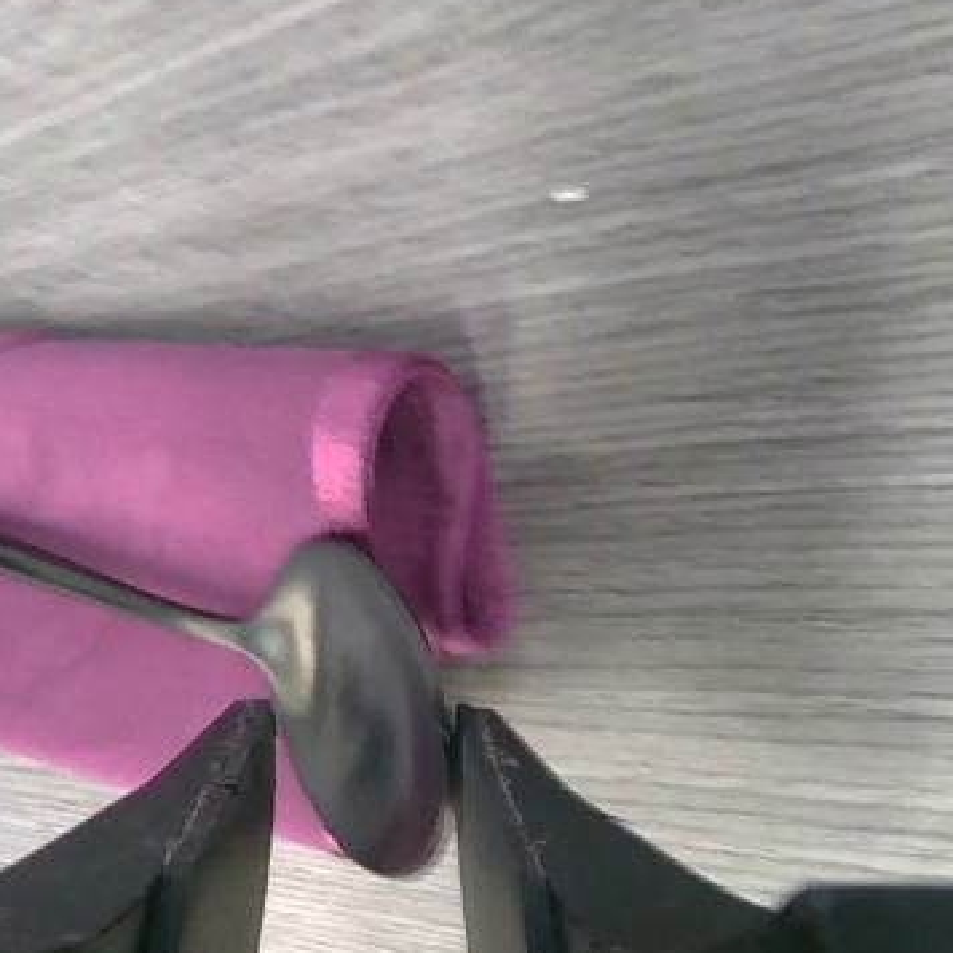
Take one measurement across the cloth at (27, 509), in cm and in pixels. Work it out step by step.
True size ≈ 8.4 cm
Endpoints: (15, 750), (37, 335)
Size in the image = √((37 - 15)² + (750 - 335)²) = 416 px
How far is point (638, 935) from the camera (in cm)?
7.0
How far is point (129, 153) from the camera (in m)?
0.173
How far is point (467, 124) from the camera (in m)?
0.142
